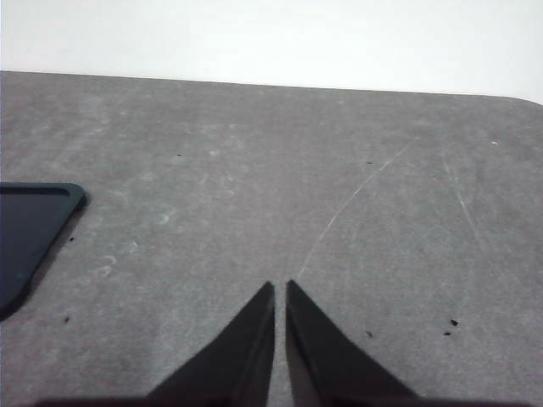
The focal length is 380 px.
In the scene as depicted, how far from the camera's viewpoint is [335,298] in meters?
0.278

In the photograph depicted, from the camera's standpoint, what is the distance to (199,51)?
0.657m

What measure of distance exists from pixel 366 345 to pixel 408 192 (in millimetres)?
211

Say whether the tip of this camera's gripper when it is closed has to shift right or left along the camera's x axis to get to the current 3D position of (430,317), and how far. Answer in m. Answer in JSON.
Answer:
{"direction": "right", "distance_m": 0.106}

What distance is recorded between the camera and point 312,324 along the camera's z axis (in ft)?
0.302

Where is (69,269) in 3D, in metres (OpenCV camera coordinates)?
(-0.154, 0.049, 0.284)

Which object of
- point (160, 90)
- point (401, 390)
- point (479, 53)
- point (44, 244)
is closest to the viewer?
point (401, 390)

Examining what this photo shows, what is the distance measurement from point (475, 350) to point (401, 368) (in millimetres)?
54

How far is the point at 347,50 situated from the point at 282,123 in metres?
0.221

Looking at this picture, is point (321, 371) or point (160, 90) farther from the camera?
point (160, 90)

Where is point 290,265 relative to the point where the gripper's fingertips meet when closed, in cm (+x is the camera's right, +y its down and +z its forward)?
(0.9, 2.1, 18.0)

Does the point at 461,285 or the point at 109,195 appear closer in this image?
the point at 461,285

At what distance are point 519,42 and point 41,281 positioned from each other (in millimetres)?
783

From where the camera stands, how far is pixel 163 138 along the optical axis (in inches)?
18.88

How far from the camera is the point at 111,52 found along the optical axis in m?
0.652

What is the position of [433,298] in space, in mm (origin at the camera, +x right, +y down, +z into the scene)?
(114, 71, 283)

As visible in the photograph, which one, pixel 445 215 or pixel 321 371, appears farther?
pixel 445 215

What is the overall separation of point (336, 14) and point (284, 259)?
49.1cm

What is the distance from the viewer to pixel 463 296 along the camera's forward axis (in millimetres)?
288

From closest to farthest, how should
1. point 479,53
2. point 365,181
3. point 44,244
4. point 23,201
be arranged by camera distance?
point 44,244, point 23,201, point 365,181, point 479,53

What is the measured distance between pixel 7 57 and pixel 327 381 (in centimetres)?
79.7

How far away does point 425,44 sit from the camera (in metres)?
0.665

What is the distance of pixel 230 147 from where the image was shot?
0.474 meters

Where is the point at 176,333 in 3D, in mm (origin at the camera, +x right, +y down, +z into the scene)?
(-65, 84, 244)

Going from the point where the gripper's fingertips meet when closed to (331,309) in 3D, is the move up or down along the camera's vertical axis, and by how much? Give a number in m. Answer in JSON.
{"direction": "down", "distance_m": 0.046}

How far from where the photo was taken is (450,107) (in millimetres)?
651

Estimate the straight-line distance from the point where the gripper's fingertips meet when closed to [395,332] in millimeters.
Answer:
164
